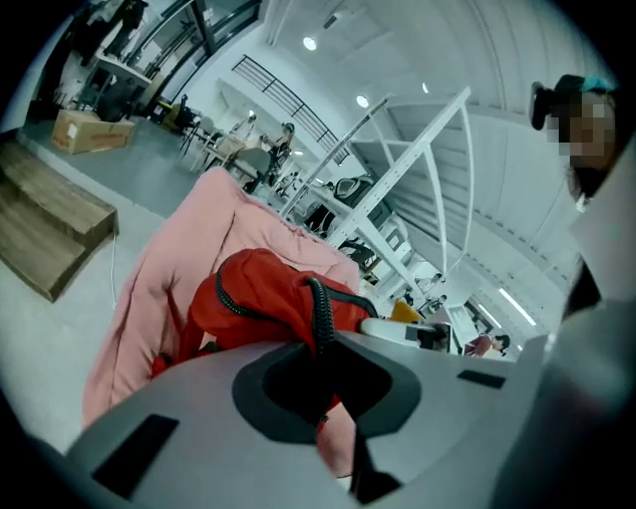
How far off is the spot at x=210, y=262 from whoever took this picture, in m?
~0.335m.
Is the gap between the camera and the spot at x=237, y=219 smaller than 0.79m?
Yep.
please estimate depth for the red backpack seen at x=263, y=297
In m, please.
~0.096m.
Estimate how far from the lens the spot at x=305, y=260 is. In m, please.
~0.453m.
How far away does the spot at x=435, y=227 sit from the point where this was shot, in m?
~0.894m.
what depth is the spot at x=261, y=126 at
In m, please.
~3.742m.
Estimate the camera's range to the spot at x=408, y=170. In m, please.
~0.647m.
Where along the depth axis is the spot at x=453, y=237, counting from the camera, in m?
~1.430m.
